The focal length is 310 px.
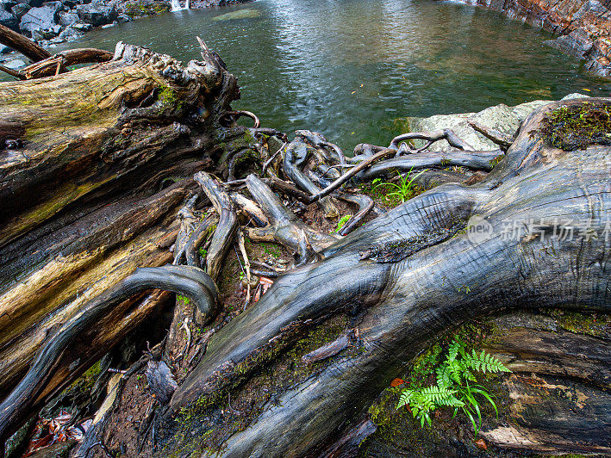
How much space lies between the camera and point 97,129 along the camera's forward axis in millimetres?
3434

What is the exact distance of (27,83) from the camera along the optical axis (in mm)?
3481

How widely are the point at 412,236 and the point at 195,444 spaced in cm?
182

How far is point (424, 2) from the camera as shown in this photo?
2017cm

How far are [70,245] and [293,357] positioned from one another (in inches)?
94.9

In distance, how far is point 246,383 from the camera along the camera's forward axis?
192 cm

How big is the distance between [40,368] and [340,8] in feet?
82.0

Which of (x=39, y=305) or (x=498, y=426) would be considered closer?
(x=498, y=426)

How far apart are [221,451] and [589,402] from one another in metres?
2.06

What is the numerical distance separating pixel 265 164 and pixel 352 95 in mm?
6159

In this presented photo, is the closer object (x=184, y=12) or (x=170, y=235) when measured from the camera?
(x=170, y=235)

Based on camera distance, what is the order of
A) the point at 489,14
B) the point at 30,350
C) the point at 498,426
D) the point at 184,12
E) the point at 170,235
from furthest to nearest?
the point at 184,12 > the point at 489,14 > the point at 170,235 > the point at 30,350 > the point at 498,426

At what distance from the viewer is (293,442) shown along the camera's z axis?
70.1 inches

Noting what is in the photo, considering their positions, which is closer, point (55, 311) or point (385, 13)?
point (55, 311)

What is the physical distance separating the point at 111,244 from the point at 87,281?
41cm

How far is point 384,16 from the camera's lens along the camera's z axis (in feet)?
57.7

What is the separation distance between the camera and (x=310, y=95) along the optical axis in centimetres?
980

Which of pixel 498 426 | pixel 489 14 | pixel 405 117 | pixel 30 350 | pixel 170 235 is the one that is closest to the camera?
pixel 498 426

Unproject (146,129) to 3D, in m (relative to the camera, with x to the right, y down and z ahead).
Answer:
(-1.98, -1.24, 3.93)

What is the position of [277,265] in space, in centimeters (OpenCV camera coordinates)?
(-27, 35, 296)

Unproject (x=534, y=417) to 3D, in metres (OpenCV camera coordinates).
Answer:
(1.33, 1.09, 1.76)

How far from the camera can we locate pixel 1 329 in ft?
8.22

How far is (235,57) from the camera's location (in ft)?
44.3
